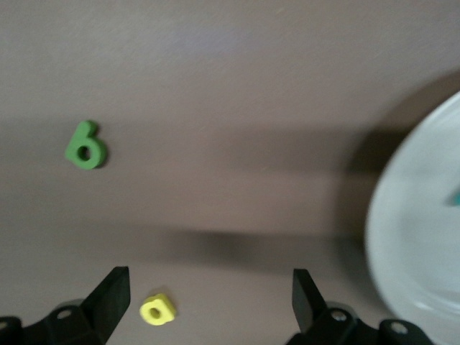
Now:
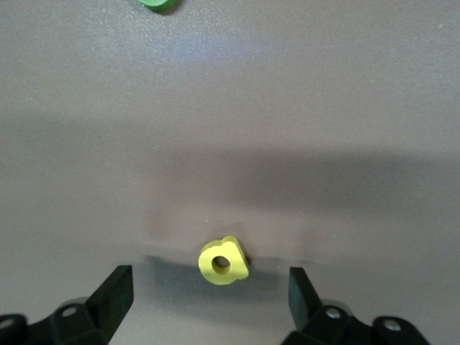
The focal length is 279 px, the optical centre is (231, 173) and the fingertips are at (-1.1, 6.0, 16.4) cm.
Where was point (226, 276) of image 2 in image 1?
[159, 320]
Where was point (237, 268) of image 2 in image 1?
[166, 315]
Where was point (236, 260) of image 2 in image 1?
[165, 310]
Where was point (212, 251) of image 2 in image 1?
[149, 305]
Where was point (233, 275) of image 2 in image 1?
[164, 319]
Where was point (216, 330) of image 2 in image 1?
out of view
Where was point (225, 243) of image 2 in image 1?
[156, 299]
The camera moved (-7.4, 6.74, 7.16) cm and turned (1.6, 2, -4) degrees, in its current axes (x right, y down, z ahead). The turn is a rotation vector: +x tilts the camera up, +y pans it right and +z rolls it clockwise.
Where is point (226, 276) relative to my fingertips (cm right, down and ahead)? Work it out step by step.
Same point in image 1: (159, 320)
Lens distortion: small
Without the rotation = (159, 320) rotated by (-1.6, -2, 4) degrees = (137, 326)
Disparity in x = 137 - 226 = -89 px
Pixels from centre = 137 - 231 = -94 px
Depth = (focal length · move right - pixels from centre · move ahead) / disparity = (279 · (-7.4) - (-94) · 7.16) / (-89) = (-2064.6 - (-673.04)) / (-89) = -1391.56 / (-89) = 15.6 cm
Right of the camera = (x - centre x) · depth / focal length = (226 - 231) · 15.6 / 279 = -0.3 cm
Down from the camera = (y - centre y) · depth / focal length = (276 - 173) · 15.6 / 279 = 5.8 cm
Offset = (right, down, depth) - fingertips = (-0.3, 5.8, 15.6) - (-1.1, 6.0, 16.4) = (0.8, -0.2, -0.8) cm
Between the fingers? yes
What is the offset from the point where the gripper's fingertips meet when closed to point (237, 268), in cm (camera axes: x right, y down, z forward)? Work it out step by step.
Same point in image 1: (166, 315)
Lens distortion: small
Without the rotation = (166, 315) rotated by (-1.6, -2, 4) degrees = (144, 321)
Disparity in x = 144 - 237 = -93 px
Pixels from centre = 144 - 231 = -87 px
Depth = (focal length · move right - pixels from centre · move ahead) / disparity = (279 · (-7.4) - (-87) · 7.16) / (-93) = (-2064.6 - (-622.92)) / (-93) = -1441.68 / (-93) = 15.5 cm
Right of the camera = (x - centre x) · depth / focal length = (237 - 231) · 15.5 / 279 = 0.3 cm
Down from the camera = (y - centre y) · depth / focal length = (268 - 173) · 15.5 / 279 = 5.3 cm
Offset = (right, down, depth) - fingertips = (0.3, 5.3, 15.5) - (-1.1, 6.0, 16.4) = (1.4, -0.7, -0.9) cm
Between the fingers? yes
